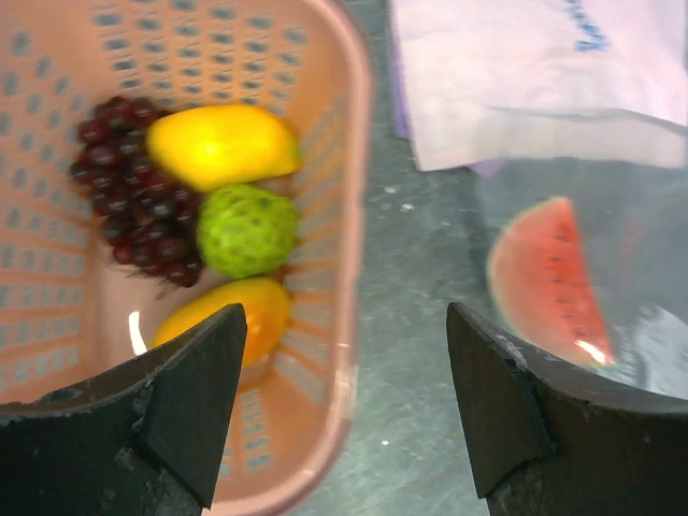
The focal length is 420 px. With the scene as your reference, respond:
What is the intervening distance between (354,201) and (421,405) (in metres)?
0.263

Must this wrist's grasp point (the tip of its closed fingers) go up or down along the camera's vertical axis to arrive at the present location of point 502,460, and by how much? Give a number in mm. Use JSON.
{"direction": "down", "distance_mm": 27}

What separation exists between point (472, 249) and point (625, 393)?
384mm

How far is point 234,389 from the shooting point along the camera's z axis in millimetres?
133

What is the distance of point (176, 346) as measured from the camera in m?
0.103

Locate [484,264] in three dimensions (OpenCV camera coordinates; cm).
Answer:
(14.3, 0.8, 44.8)

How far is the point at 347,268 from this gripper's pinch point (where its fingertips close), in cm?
8.3

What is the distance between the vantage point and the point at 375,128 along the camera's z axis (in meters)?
0.425

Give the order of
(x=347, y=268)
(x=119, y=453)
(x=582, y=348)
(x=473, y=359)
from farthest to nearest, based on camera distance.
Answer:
1. (x=582, y=348)
2. (x=347, y=268)
3. (x=473, y=359)
4. (x=119, y=453)

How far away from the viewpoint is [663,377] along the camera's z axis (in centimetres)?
50.9

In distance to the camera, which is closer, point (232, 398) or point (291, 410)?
point (232, 398)

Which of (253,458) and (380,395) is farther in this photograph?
(380,395)

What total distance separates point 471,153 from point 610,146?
0.647ft

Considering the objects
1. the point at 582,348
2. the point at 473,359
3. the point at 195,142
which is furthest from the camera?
the point at 582,348

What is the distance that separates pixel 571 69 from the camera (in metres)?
0.481

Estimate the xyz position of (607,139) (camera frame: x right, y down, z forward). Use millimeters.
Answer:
(310, -142, 501)

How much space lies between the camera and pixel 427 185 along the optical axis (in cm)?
43.6

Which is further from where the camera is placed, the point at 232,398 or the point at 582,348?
the point at 582,348

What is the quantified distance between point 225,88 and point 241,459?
255 millimetres

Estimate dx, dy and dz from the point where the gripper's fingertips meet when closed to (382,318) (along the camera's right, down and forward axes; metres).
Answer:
(0.033, 0.041, 0.261)

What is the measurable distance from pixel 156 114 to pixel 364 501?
1.263 feet

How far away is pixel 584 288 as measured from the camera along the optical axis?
1.097 ft

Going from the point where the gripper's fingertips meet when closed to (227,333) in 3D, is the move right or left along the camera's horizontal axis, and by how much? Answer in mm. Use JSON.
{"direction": "left", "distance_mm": 35}

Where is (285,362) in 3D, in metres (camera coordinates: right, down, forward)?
(-0.050, 0.082, 0.325)

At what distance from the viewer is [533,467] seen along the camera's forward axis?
0.079 m

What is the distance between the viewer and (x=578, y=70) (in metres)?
0.484

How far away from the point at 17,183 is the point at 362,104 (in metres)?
0.197
